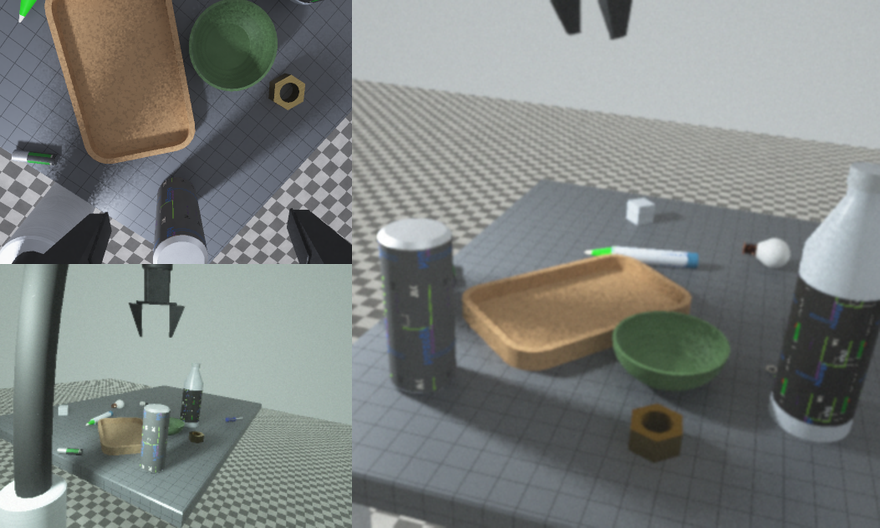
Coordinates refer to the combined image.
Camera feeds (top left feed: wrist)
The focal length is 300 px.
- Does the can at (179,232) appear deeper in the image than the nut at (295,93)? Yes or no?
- no
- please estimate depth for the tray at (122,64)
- ~36.1 cm
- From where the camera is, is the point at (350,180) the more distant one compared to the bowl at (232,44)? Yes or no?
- yes
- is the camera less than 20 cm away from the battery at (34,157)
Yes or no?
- no
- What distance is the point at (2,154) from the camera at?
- ~124.0 cm
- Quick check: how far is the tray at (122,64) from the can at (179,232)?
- ~20.3 cm
